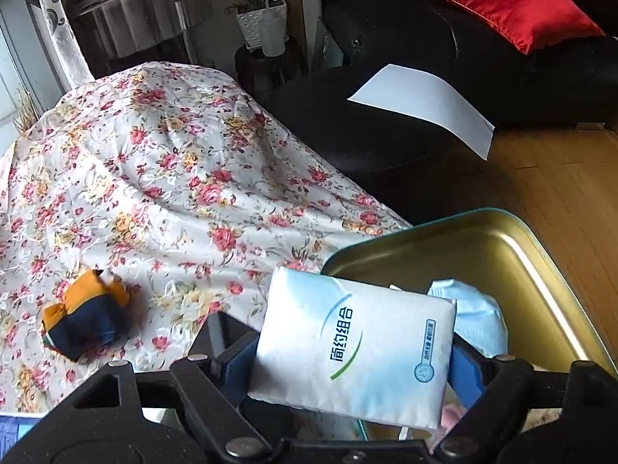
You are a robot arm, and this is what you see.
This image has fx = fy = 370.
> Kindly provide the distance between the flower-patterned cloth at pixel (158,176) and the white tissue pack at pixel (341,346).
0.346 m
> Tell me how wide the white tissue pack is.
0.043 m
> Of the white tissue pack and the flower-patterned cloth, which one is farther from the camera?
The flower-patterned cloth
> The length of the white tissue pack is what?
0.061 m
